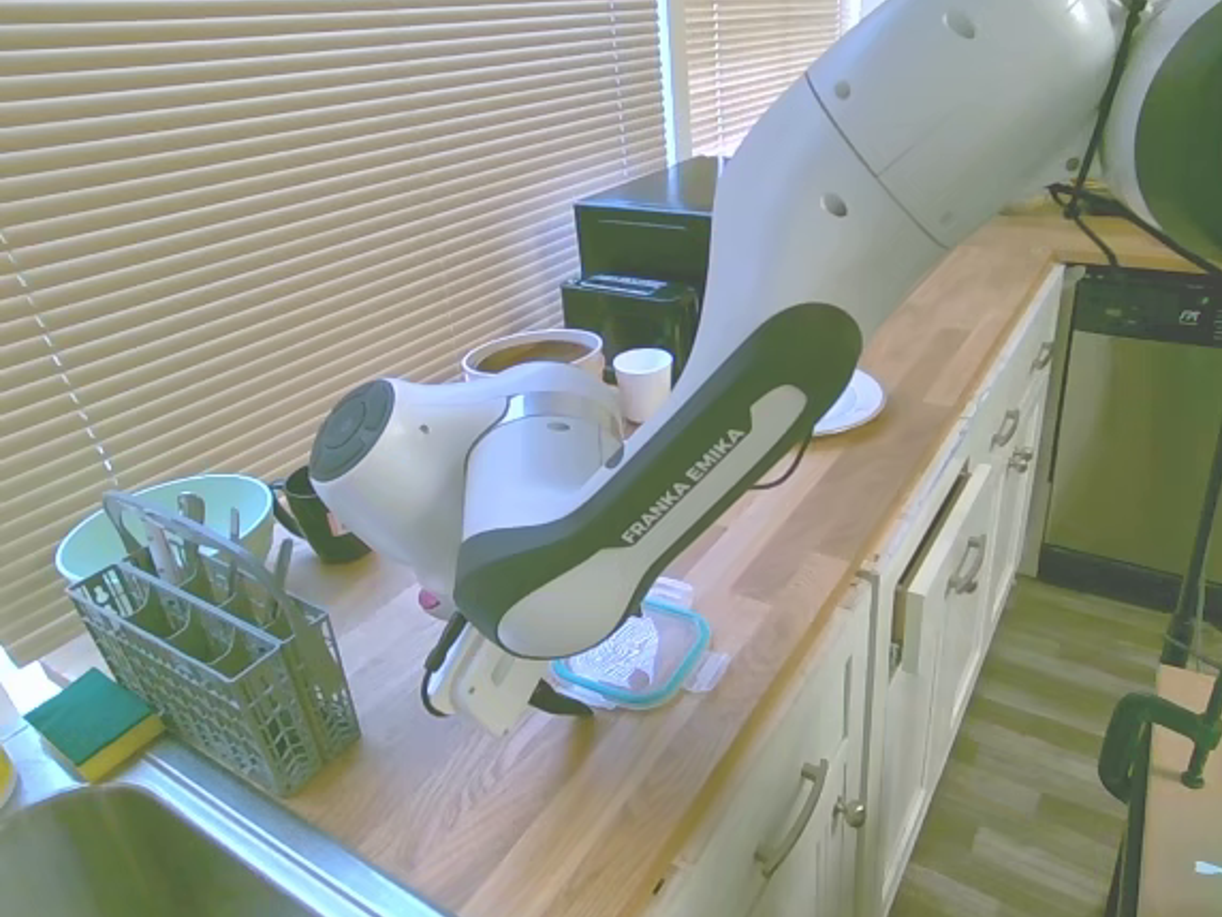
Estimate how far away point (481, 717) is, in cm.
58.6
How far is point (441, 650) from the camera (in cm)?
56.6
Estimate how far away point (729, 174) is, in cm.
40.4
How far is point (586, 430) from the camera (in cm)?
48.2
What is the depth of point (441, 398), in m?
0.487
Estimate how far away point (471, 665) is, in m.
0.572
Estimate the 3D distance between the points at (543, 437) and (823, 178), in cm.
20.8
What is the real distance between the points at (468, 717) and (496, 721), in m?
0.028
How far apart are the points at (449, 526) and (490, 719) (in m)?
0.172
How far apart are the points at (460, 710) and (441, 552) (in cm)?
13.2
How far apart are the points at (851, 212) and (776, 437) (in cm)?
10.6
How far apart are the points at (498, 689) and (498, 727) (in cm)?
3.0
